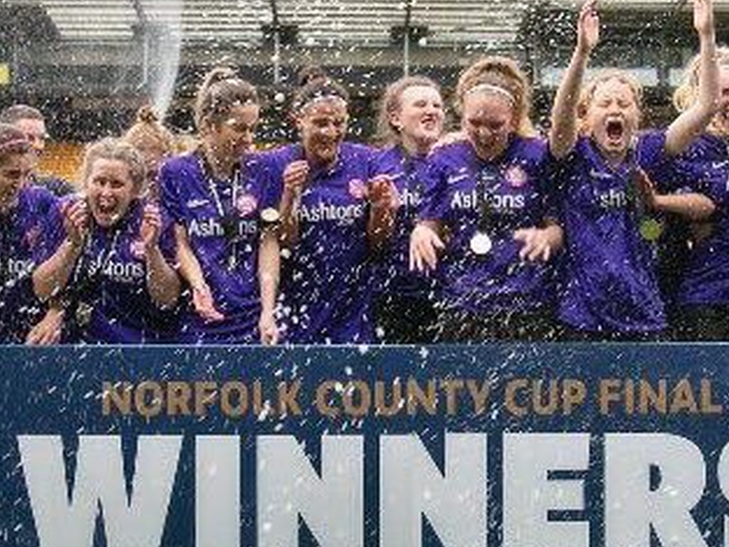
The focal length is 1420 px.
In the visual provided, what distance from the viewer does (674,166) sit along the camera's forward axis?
5604mm

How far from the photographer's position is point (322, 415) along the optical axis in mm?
4978

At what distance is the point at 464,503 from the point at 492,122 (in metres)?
1.45

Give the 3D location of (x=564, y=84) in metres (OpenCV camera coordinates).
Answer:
(0.73, -0.69, 5.15)

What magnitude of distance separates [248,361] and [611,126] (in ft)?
5.35

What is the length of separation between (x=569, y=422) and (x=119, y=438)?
1.58 metres

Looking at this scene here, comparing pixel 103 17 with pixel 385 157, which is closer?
pixel 385 157

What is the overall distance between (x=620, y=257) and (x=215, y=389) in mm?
1632

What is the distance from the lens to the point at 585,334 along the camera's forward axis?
5370 mm

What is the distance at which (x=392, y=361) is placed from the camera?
497 centimetres

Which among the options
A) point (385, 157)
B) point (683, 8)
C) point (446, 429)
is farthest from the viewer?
point (683, 8)

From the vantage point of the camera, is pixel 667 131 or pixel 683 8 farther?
pixel 683 8

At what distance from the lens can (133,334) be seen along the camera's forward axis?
582 cm

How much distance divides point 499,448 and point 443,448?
0.20 meters

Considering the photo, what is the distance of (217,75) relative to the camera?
5.88 meters

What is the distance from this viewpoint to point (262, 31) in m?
30.6

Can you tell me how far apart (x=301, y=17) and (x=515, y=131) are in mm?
27763

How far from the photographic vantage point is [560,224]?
542cm

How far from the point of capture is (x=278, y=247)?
571cm

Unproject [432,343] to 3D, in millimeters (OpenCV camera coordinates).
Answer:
(266, 275, 5551)

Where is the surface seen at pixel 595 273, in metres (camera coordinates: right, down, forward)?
(0.88, 0.00, 5.40)

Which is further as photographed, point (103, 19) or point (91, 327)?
point (103, 19)

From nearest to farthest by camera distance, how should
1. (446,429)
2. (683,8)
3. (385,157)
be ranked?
(446,429)
(385,157)
(683,8)
